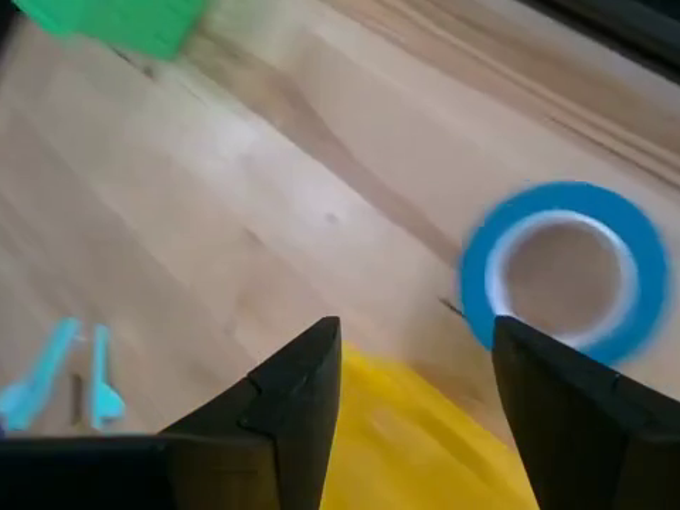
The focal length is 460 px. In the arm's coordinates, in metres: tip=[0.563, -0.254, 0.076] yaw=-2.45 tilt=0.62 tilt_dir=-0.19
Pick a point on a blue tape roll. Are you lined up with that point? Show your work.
Blue tape roll: at (577, 200)
Where the gripper would land if it went straight down: (470, 325)
Error right in the picture ~ 0.035 m
Error up in the picture ~ 0.040 m
Picture right, in the arm's axes = (cos(yaw), sin(yaw)) = (cos(-2.45), sin(-2.45)) = (-0.770, -0.638)
Picture up, in the arm's axes = (-sin(yaw), cos(yaw)) = (0.638, -0.770)
Move = error right * picture right + error up * picture up = 0.035 * (-0.770, -0.638) + 0.040 * (0.638, -0.770) = (-0.001, -0.053) m
Target = tip + move = (0.563, -0.254) + (-0.001, -0.053) = (0.562, -0.307) m
Length of the move = sqrt((-0.001)**2 + (-0.053)**2) = 0.053 m
Lined up (within 0.02 m)? 0.053 >= 0.02, so no
